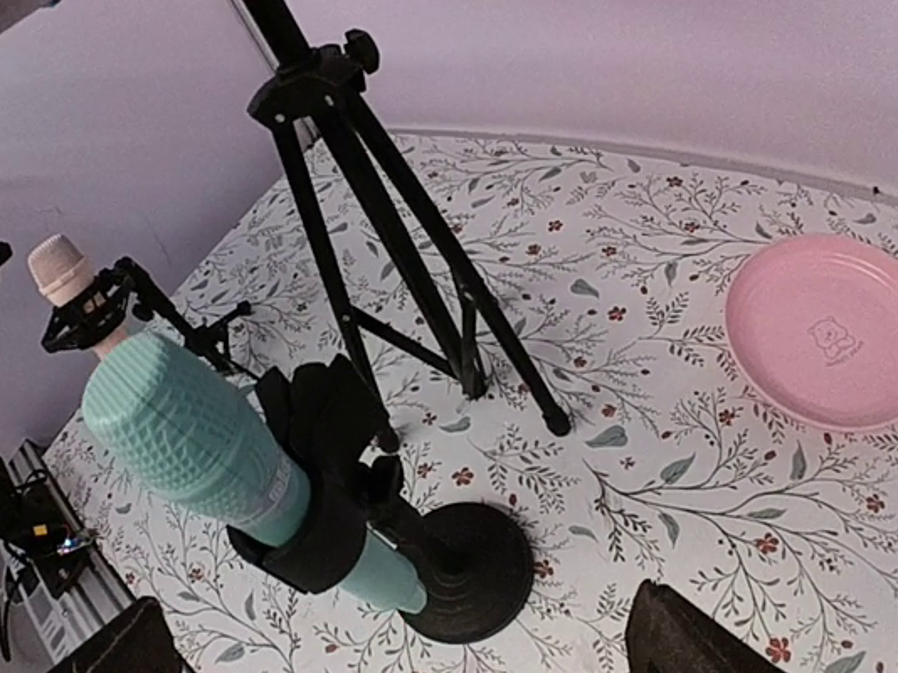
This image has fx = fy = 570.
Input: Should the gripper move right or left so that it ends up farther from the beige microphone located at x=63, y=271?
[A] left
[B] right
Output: B
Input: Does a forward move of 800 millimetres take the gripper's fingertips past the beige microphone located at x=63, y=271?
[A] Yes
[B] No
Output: A
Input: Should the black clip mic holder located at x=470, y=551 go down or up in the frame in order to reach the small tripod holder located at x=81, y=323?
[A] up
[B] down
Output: A
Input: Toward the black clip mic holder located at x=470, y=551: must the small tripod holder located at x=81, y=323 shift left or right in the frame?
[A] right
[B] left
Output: A
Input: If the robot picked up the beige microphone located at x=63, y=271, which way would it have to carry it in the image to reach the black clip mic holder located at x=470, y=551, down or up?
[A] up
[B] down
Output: B
